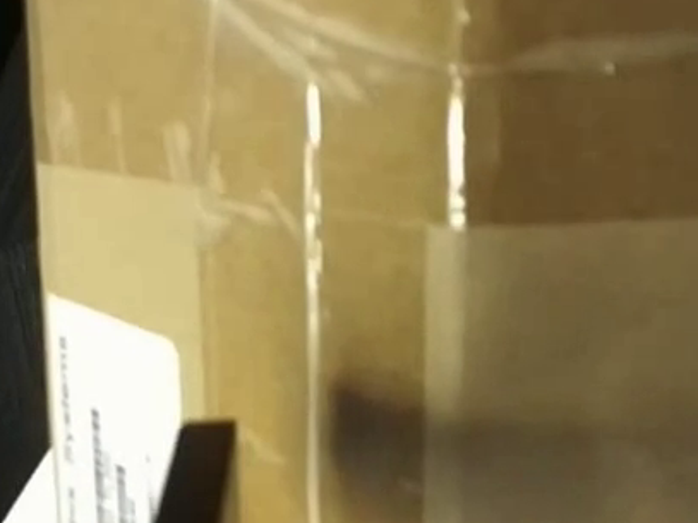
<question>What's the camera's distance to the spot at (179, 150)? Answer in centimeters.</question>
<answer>about 17.5 cm</answer>
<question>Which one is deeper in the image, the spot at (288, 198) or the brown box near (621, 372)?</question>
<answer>the spot at (288, 198)</answer>
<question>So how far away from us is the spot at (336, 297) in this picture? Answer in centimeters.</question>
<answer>about 14.6 cm</answer>
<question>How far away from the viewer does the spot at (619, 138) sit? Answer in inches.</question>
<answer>about 5.0 in</answer>
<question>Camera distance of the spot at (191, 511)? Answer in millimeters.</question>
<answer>about 130 mm</answer>
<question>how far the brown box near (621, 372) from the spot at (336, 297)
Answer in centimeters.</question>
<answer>about 3.4 cm</answer>
